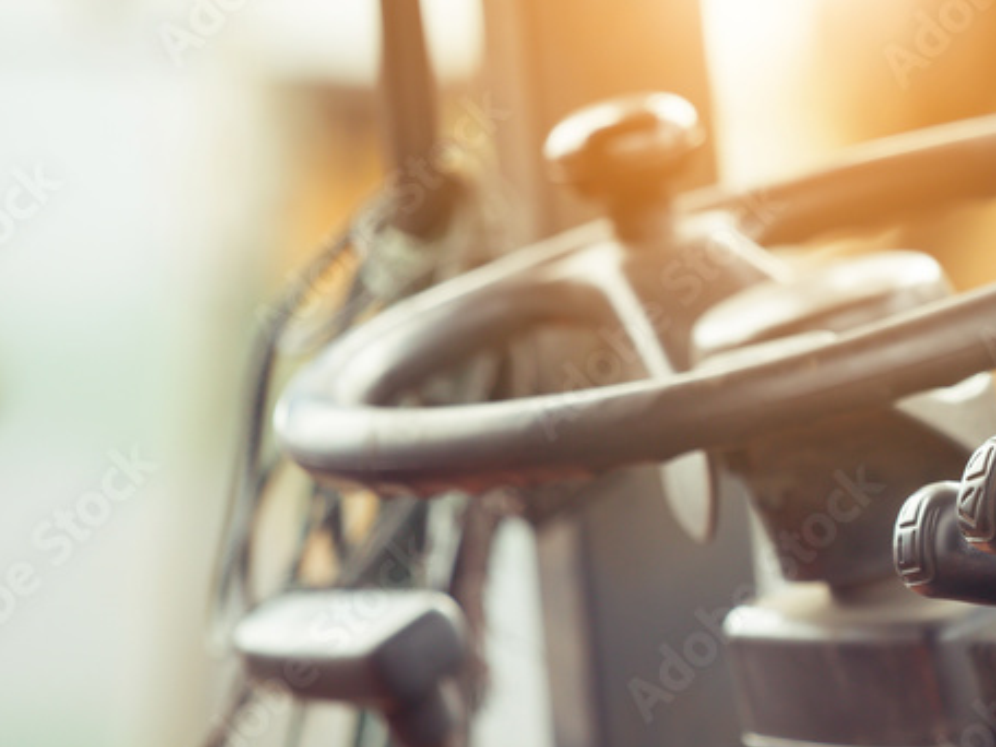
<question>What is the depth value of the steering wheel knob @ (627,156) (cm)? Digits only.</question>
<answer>90.8</answer>
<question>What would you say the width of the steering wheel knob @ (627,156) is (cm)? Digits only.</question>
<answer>4.6</answer>
